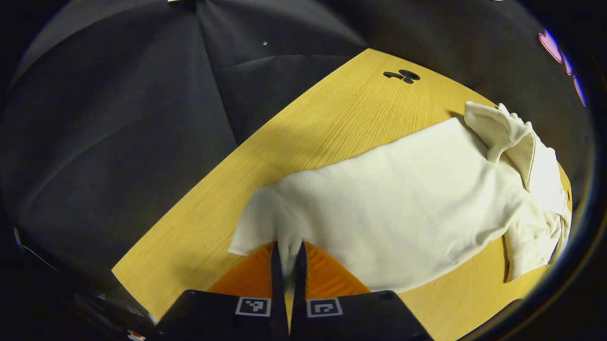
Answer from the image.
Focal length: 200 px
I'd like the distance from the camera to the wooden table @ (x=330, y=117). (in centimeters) 27.8
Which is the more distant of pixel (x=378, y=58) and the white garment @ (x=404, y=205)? pixel (x=378, y=58)
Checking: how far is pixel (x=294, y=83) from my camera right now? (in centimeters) 54.1
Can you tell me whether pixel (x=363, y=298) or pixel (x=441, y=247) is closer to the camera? pixel (x=363, y=298)
